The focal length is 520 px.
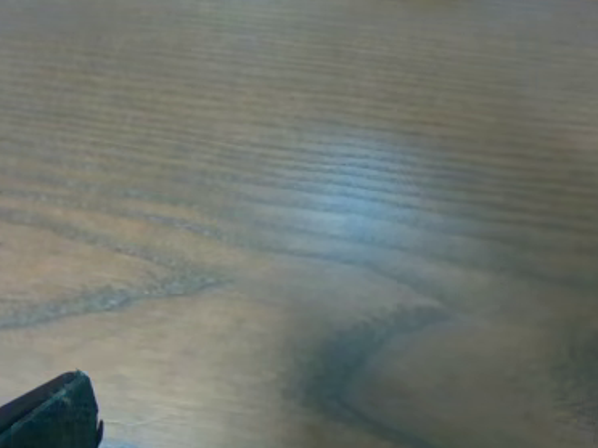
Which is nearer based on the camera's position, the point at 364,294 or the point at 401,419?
the point at 401,419

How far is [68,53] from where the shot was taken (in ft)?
0.812

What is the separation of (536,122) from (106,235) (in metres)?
0.186

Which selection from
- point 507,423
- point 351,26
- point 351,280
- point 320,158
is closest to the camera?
point 507,423

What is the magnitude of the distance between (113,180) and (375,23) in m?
0.143

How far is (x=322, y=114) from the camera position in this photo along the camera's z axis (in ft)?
0.747

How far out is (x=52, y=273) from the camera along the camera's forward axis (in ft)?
0.651

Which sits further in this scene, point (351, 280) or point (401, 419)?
point (351, 280)

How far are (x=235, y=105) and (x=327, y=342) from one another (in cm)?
11.2

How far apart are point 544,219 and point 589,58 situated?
0.315 ft

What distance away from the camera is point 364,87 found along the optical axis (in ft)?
0.769

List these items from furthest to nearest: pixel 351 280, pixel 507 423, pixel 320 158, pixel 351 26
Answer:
pixel 351 26
pixel 320 158
pixel 351 280
pixel 507 423

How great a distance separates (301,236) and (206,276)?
0.038 m

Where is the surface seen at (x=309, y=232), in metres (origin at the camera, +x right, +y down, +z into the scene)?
(0.005, 0.003, 0.203)

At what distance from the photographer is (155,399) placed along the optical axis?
0.177 m

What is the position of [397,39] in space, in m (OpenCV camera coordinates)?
(0.048, -0.089, 0.247)

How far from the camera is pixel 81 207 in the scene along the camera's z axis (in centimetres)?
21.0

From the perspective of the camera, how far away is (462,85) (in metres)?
0.233

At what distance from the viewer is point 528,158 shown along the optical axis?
215mm

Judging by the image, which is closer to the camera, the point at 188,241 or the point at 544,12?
the point at 188,241

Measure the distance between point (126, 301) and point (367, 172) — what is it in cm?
10.5

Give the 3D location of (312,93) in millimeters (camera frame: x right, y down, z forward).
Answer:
(7, -58, 234)

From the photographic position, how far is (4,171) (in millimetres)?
219
